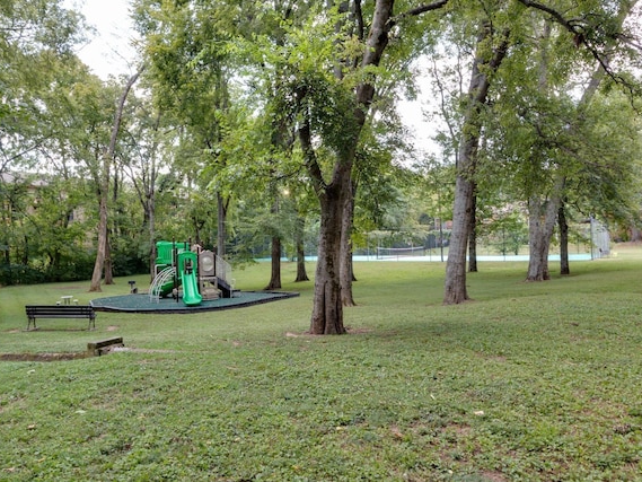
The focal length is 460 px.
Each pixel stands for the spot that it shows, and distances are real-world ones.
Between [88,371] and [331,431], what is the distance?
10.9ft

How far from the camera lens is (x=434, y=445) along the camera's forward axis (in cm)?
330

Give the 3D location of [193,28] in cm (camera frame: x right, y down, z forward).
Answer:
(-434, -720, 1549)

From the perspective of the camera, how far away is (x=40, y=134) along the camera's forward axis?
1453 centimetres

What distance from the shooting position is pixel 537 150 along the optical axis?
1061cm

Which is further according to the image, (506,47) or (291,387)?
(506,47)

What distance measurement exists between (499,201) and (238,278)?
17.7m

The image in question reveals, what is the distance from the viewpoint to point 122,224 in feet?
127

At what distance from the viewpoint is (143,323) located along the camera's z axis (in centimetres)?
1282

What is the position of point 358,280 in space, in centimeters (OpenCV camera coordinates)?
(211, 226, 2634)

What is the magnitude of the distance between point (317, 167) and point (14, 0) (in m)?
11.2

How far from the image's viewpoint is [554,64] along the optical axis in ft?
33.1

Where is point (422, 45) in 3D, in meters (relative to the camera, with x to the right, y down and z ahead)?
(3.76, -7.24, 17.16)

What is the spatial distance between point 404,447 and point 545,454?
93 centimetres

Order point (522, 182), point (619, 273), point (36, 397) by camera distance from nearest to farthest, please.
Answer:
point (36, 397), point (522, 182), point (619, 273)

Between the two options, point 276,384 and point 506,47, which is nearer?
point 276,384

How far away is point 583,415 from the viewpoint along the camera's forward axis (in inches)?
145

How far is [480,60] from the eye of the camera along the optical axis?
12.9 metres

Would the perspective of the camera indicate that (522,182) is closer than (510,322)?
No

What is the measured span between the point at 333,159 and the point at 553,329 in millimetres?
4553

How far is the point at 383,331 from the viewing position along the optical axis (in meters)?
8.37

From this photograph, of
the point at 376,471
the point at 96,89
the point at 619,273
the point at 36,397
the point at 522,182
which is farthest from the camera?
the point at 96,89

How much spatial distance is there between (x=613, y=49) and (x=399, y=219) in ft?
102
